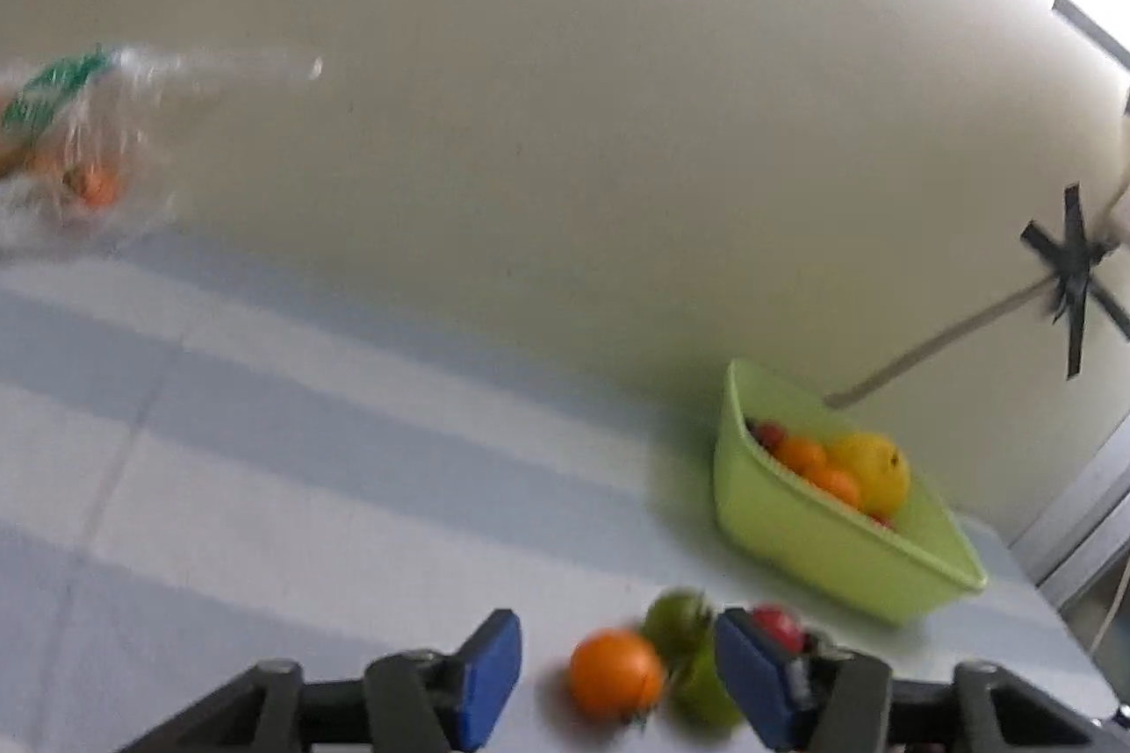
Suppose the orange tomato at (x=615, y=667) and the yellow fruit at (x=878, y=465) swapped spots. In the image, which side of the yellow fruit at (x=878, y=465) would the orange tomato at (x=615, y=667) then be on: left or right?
right
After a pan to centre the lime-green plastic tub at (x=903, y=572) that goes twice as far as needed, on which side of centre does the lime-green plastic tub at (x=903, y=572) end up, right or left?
left
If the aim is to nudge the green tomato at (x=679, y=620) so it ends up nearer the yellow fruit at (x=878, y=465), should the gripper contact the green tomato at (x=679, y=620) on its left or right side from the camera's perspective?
left
